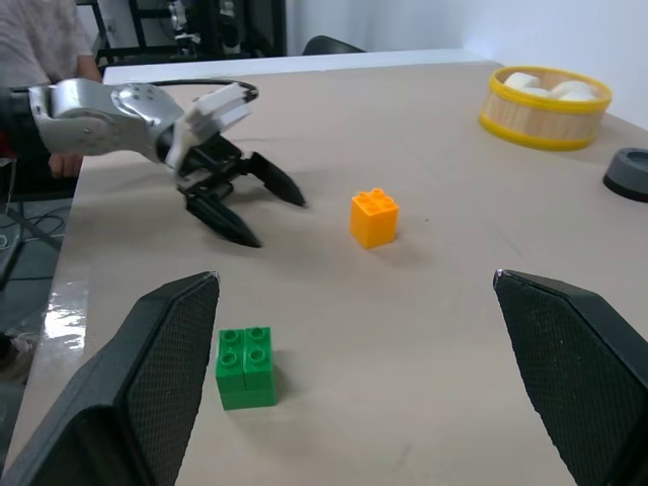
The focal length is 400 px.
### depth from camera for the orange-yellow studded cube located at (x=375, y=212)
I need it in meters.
The orange-yellow studded cube located at (x=375, y=212) appears at a camera distance of 0.335 m.

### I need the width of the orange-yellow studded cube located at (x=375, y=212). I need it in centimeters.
To fit around the orange-yellow studded cube located at (x=375, y=212), the fingers should spread 3.9 cm.

